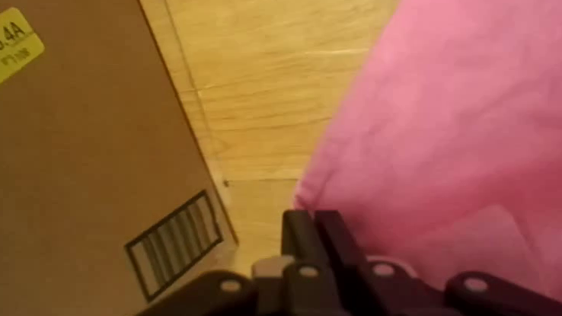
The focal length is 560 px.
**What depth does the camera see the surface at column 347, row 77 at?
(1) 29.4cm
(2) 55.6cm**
(1)

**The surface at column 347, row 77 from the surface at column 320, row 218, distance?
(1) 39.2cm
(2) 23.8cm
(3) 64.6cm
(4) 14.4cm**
(4)

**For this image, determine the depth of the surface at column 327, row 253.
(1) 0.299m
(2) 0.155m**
(2)

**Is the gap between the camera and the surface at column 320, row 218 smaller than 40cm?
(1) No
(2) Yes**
(2)

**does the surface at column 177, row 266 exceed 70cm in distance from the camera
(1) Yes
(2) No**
(2)

